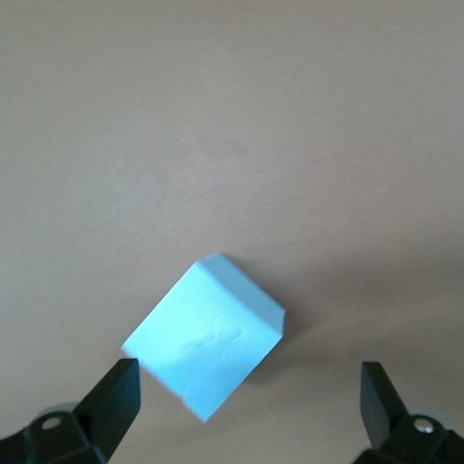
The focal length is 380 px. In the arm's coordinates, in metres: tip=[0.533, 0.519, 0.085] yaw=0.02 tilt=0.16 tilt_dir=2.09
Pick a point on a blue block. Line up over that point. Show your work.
Blue block: at (204, 335)
Going straight down, the gripper lands at: (261, 348)
Error right in the picture ≈ -0.030 m
Error up in the picture ≈ 0.008 m
Picture right, in the arm's axes = (cos(yaw), sin(yaw)) = (cos(0.02), sin(0.02)) = (1.000, 0.020)
Picture up, in the arm's axes = (-sin(yaw), cos(yaw)) = (-0.020, 1.000)
Move = error right * picture right + error up * picture up = -0.030 * (1.000, 0.020) + 0.008 * (-0.020, 1.000) = (-0.030, 0.007) m
New position = tip + move = (0.533, 0.519) + (-0.030, 0.007) = (0.503, 0.526) m
Length of the move = sqrt((-0.030)^2 + 0.007^2) = 0.031 m
Lined up before moving (within 0.02 m)? 0.031 >= 0.02, so no
